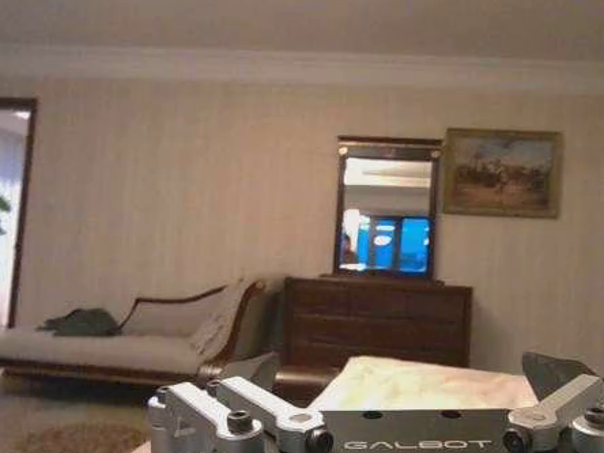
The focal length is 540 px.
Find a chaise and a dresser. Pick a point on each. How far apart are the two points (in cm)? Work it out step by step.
Chaise: pixel (181, 339), depth ~ 334.9 cm
Dresser: pixel (338, 319), depth ~ 311.4 cm
Gap across the image ~ 100.2 cm
Depth gap = 334.9 - 311.4 = 23.5 cm
Total distance = sqrt(gap across the image**2 + depth gap**2) = sqrt(100.2**2 + 23.5**2) = 102.9 cm
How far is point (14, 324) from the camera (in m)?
3.66
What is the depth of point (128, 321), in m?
3.56
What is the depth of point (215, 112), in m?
3.69
